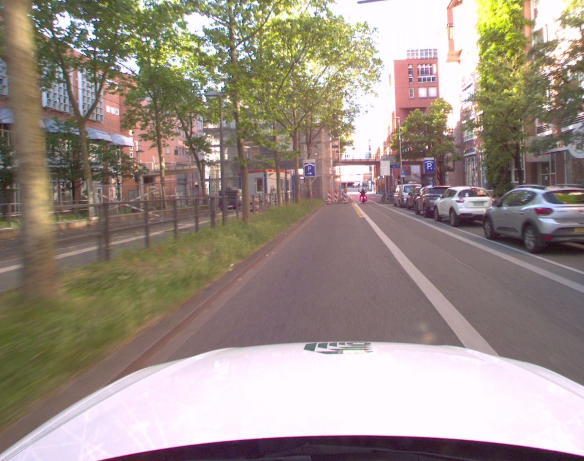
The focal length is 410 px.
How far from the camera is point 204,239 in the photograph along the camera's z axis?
10.4 m

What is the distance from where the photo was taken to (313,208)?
2904cm

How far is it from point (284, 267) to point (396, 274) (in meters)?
2.32

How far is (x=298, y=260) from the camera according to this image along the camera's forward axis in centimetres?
900

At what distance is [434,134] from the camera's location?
3948cm

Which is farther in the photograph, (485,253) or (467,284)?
(485,253)

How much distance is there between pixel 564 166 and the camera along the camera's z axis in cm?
2273

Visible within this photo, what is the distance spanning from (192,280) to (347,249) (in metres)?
5.06

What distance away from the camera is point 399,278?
6948 millimetres

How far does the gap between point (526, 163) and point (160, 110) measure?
110 ft

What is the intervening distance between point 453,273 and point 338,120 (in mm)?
43601

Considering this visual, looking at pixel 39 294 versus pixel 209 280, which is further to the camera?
pixel 209 280

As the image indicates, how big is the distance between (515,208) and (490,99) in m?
16.1

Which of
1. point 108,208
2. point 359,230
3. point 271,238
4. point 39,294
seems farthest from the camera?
point 359,230

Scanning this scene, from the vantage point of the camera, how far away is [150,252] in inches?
340

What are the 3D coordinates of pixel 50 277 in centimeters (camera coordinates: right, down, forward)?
(-282, 52, 526)

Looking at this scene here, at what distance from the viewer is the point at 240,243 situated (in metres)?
9.32

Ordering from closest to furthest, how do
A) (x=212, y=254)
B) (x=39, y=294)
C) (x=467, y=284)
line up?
(x=39, y=294)
(x=467, y=284)
(x=212, y=254)

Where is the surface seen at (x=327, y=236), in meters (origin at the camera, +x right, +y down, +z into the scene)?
(1.23, 0.18, 13.35)

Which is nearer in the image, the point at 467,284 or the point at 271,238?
the point at 467,284

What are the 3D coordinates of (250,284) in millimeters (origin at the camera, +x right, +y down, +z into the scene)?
(-642, 866, 6991)

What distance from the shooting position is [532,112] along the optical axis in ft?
54.9

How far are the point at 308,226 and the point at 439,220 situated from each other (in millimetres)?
6046
